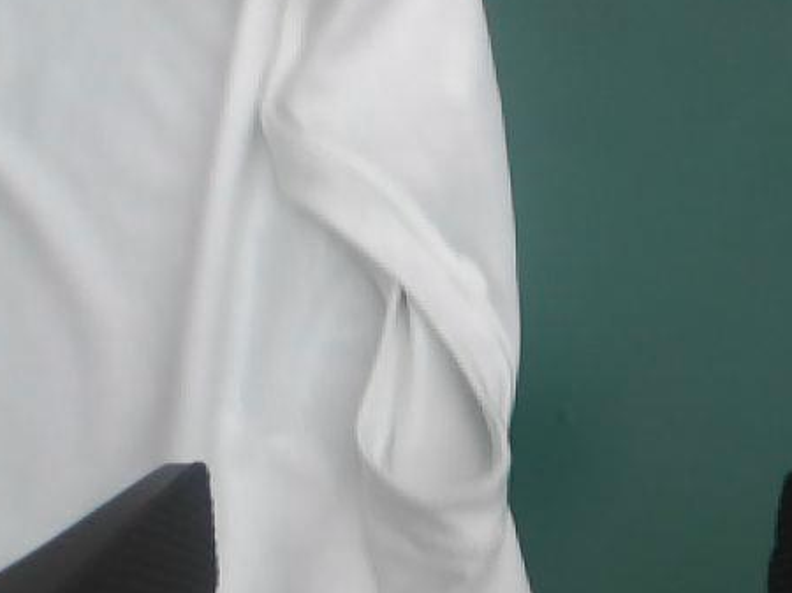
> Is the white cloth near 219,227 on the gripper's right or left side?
left
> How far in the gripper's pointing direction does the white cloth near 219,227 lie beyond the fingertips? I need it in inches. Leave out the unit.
7.9
